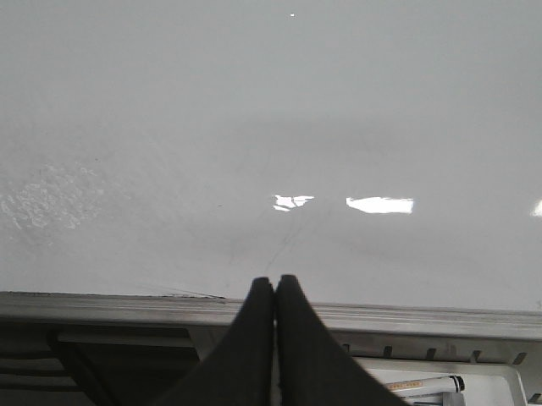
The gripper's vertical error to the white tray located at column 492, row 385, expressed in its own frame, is 23.9 centimetres down.
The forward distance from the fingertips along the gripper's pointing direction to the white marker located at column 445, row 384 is 20.8 centimetres.
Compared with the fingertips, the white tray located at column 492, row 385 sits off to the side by 20.9 centimetres right.
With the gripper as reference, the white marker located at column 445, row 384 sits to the right.
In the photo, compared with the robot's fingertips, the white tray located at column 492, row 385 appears lower.
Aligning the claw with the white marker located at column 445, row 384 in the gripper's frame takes 16.5 centimetres right and 23.8 centimetres down.
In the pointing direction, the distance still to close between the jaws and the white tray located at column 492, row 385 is 20.6 centimetres.
